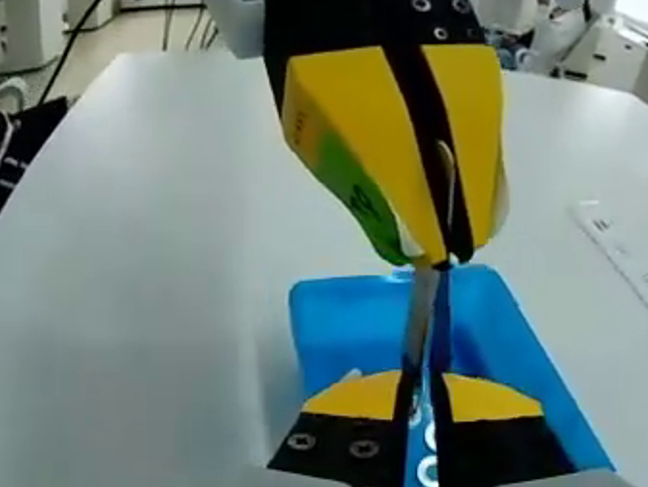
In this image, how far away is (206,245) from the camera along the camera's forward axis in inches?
11.84

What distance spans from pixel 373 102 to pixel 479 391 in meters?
0.072

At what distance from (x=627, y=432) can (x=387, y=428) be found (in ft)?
0.724

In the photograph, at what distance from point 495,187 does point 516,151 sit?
431 mm

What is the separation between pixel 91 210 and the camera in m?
0.315

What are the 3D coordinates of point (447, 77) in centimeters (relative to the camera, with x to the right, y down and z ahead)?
(2.6, -3.6, 8.0)

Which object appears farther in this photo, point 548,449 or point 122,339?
point 122,339

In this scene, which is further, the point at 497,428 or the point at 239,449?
the point at 239,449

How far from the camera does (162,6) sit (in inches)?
137.98

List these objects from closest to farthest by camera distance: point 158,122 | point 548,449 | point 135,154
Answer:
point 548,449, point 135,154, point 158,122

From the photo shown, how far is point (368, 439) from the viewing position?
8.0 cm

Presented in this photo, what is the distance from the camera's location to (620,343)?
0.791 feet

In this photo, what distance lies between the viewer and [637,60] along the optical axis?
1.915 meters

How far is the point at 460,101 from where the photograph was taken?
8.0 centimetres

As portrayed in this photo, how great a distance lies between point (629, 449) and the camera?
17.9 centimetres

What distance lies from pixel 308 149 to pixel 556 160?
46.9cm

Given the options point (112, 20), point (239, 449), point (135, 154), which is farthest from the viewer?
point (112, 20)

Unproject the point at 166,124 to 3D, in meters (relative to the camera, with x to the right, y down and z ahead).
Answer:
(-0.187, -0.127, 0.428)

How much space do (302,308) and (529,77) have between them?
74.2 cm

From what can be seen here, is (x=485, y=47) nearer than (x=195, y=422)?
Yes

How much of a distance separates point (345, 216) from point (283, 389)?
0.163 metres

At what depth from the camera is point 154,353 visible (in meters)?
0.231

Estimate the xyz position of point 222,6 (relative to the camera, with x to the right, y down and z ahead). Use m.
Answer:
(-0.028, -0.055, 0.085)
